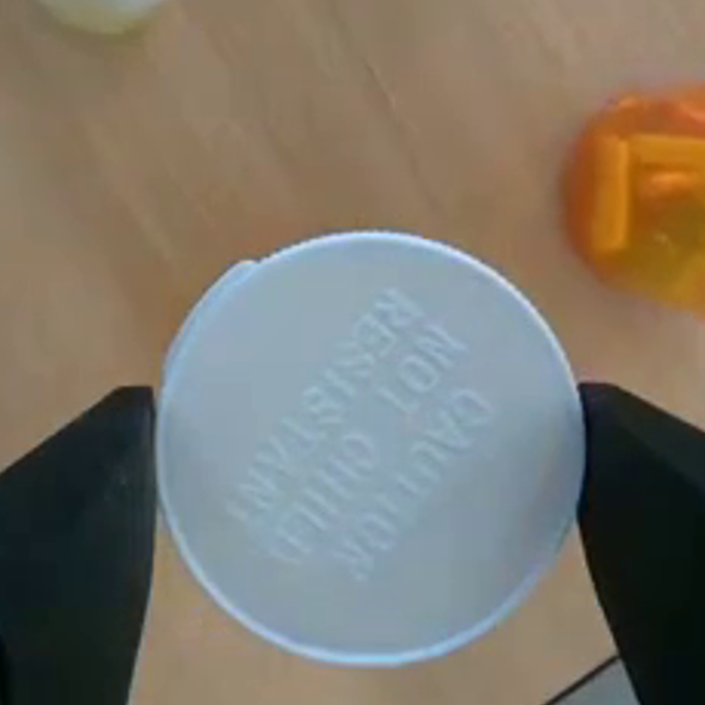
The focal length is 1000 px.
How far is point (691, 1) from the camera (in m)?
0.17
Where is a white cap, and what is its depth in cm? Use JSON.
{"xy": [372, 439], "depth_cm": 9.9}
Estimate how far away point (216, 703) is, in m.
0.17
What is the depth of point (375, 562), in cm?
9.9
